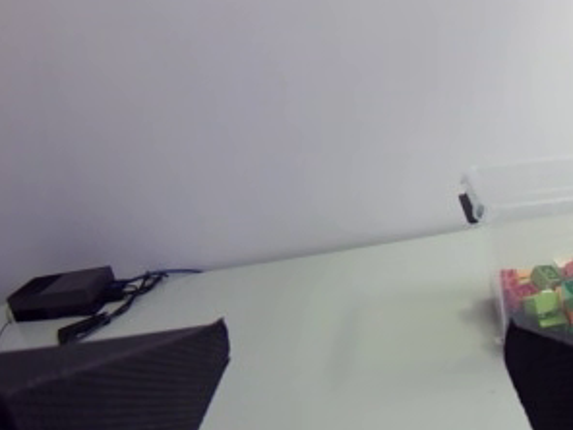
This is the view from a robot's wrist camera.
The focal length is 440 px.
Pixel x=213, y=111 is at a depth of 79.6 cm.
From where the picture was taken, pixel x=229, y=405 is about 45.3 cm away.
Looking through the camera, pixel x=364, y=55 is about 73.3 cm away.
